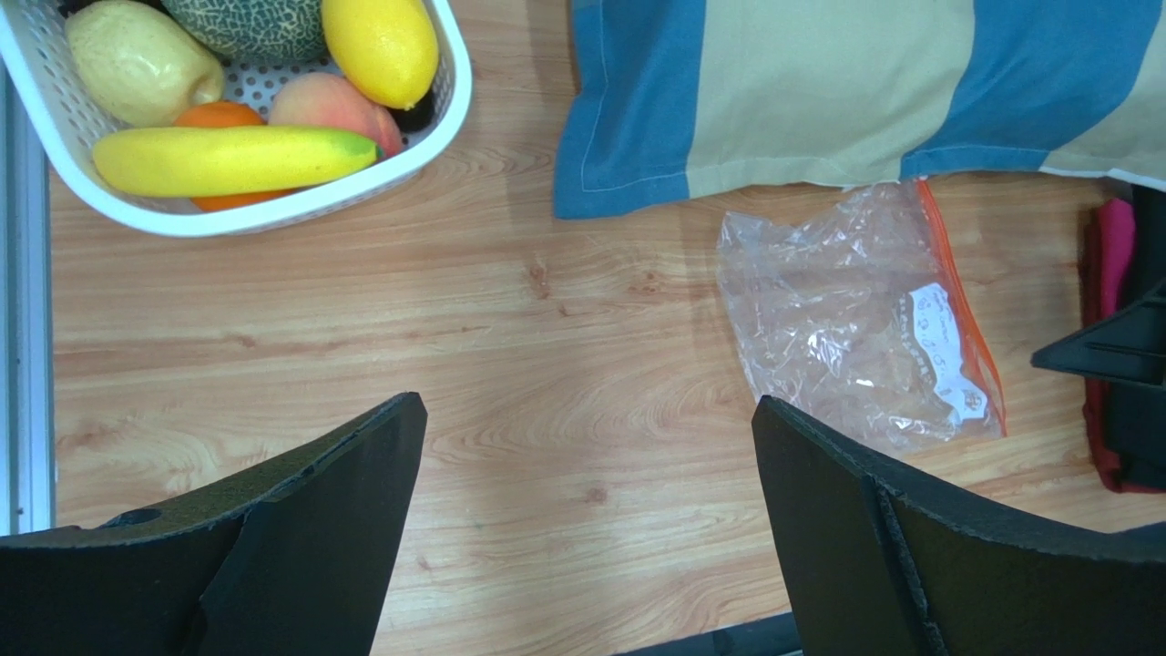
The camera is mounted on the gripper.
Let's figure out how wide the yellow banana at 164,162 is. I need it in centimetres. Somewhere near 3.5 cm.
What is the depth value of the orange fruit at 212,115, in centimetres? Estimated at 35.3 cm.
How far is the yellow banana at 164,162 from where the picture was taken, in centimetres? Depth: 30.9 cm.
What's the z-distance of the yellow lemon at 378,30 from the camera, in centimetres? It's roughly 34.7 cm from the lens.
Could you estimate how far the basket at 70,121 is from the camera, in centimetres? Estimated at 33.4 cm.
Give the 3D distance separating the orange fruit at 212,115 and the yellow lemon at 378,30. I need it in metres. Best guess: 0.113 m.
